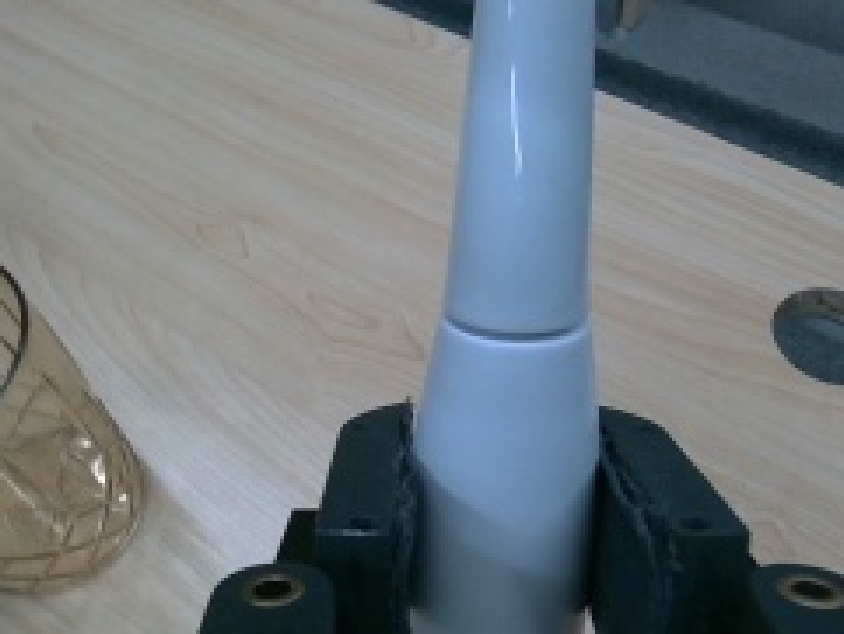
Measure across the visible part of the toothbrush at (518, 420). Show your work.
True size ~ 2.1 cm
Opposite edges: (414, 417), (596, 423)
Apparent size = sqrt((596 - 414)**2 + (423 - 417)**2) = 182 px
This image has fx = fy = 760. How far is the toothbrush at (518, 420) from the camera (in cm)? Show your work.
Distance = focal length * true size / apparent size = 760 * 2.1 / 182 = 8.8 cm
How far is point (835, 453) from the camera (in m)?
0.285
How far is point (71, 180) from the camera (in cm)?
37.5
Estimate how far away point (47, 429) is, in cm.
21.7
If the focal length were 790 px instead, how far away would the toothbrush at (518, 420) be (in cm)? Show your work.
Distance = focal length * true size / apparent size = 790 * 2.1 / 182 = 9.1 cm
